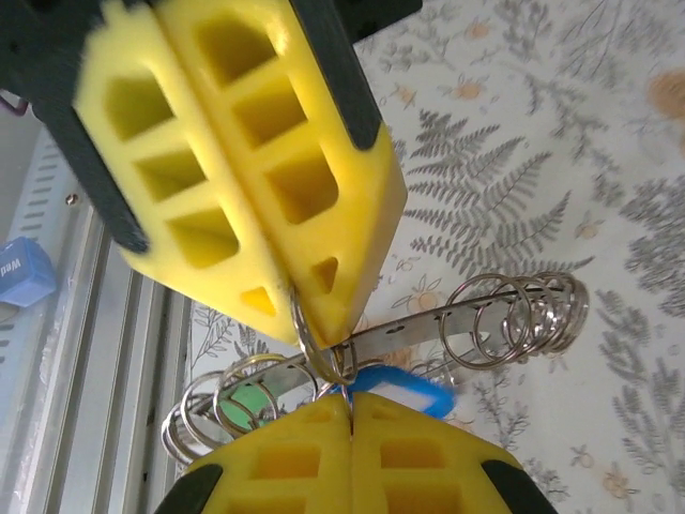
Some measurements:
Which is farther from the spot the photo was taken from, the point at (564, 21) or the point at (515, 469)?
A) the point at (515, 469) B) the point at (564, 21)
B
For the log: distance between the point at (289, 292) and the point at (652, 408)?
A) 23mm B) 49mm C) 101mm D) 210mm
D
From the camera, how far is the point at (606, 317)?
A) 336mm B) 139mm C) 216mm
C
distance camera the point at (502, 376)
A) 214mm B) 108mm
A
How big is the depth gap between the point at (652, 408) and the point at (289, 292)?
A) 64mm B) 242mm C) 125mm
C
How far is the point at (363, 412) from where the picture was taken?
A) 259mm B) 143mm C) 80mm D) 467mm
C
What is the distance between the point at (606, 317) and the point at (363, 412), measured point to point?
A) 191mm B) 49mm C) 97mm
A
